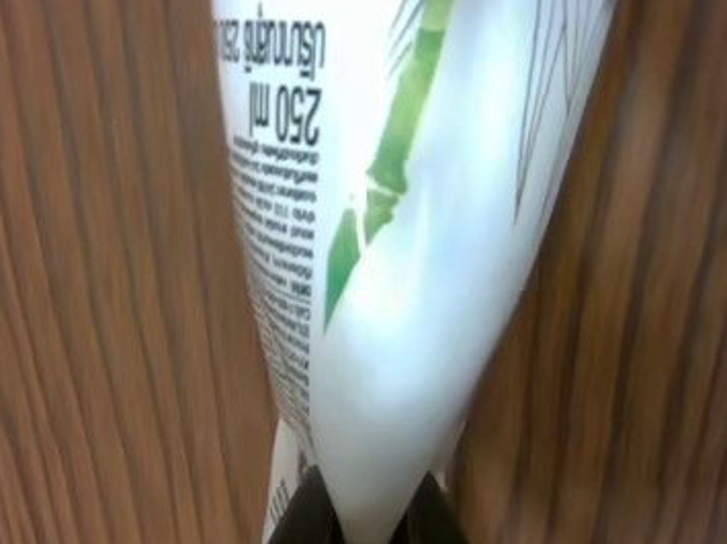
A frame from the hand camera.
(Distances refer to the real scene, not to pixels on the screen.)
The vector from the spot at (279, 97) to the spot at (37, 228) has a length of 104 millimetres.
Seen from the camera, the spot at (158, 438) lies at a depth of 158 millimetres.
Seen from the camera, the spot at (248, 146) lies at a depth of 76 millimetres.
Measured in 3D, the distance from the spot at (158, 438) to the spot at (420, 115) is 120 millimetres.
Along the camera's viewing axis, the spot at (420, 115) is 67 millimetres out.
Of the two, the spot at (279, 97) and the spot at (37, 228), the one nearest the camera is the spot at (279, 97).
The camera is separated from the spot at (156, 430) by 158 millimetres.
